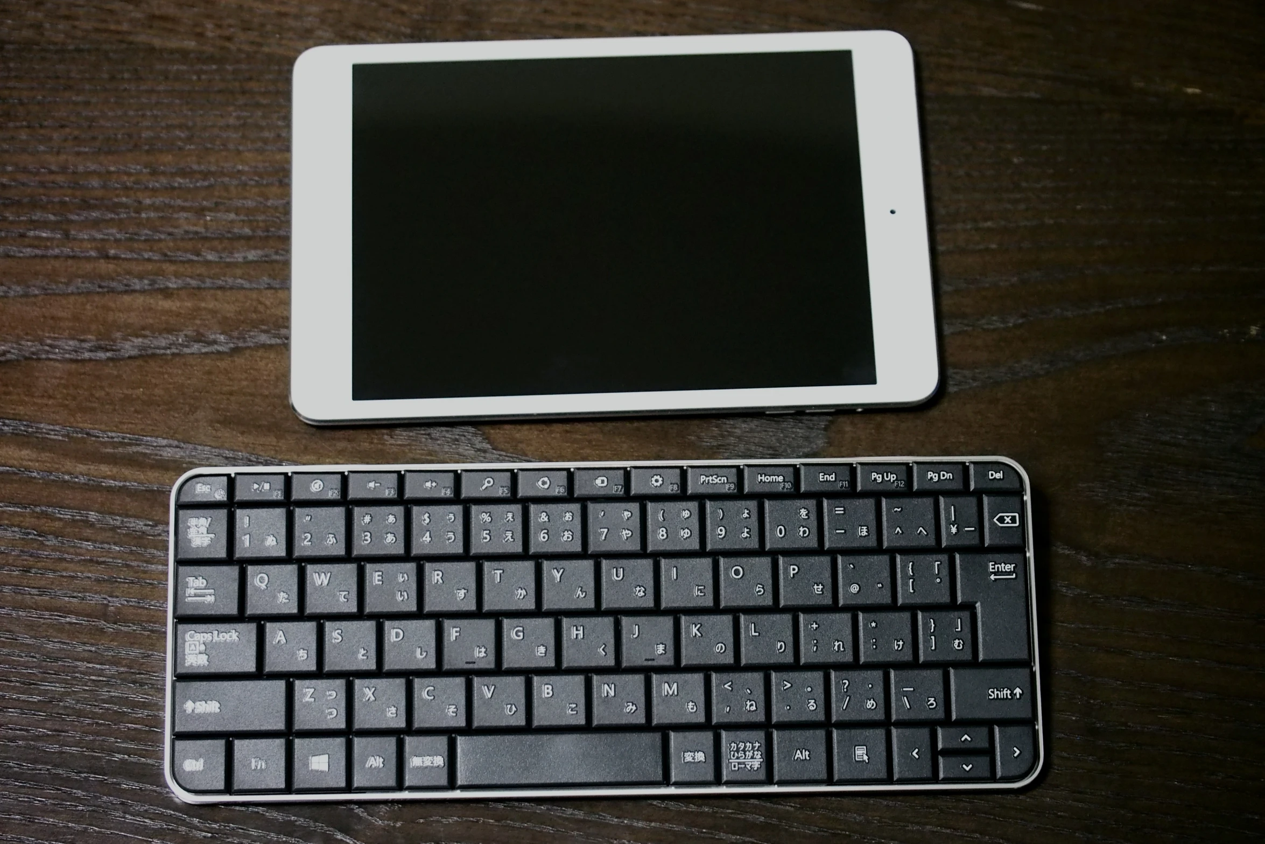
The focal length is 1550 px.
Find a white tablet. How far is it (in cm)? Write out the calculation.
Pixel: (609, 229)
Edges: (295, 234), (922, 219)
Span in pixels = sqrt((922 - 295)^2 + (234 - 219)^2) = 627 px
Physical span: about 20.0 cm
Distance = focal length * physical span / span in pixels = 1550 * 20.0 / 627 = 49.4 cm
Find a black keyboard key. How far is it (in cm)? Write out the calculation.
Pixel: (558, 759)
Edges: (457, 762), (662, 757)
Span in pixels = sqrt((662 - 457)^2 + (762 - 757)^2) = 205 px
Physical span: about 6.2 cm
Distance = focal length * physical span / span in pixels = 1550 * 6.2 / 205 = 46.9 cm
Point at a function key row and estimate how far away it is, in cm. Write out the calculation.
Pixel: (608, 482)
Edges: (183, 489), (1018, 476)
Span in pixels = sqrt((1018 - 183)^2 + (489 - 476)^2) = 835 px
Physical span: about 25.7 cm
Distance = focal length * physical span / span in pixels = 1550 * 25.7 / 835 = 47.7 cm
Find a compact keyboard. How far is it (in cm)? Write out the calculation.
Pixel: (602, 628)
Edges: (172, 634), (1032, 621)
Span in pixels = sqrt((1032 - 172)^2 + (634 - 621)^2) = 860 px
Physical span: about 26.2 cm
Distance = focal length * physical span / span in pixels = 1550 * 26.2 / 860 = 47.2 cm
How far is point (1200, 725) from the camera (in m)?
0.48
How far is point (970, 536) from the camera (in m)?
0.47
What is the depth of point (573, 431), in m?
0.49
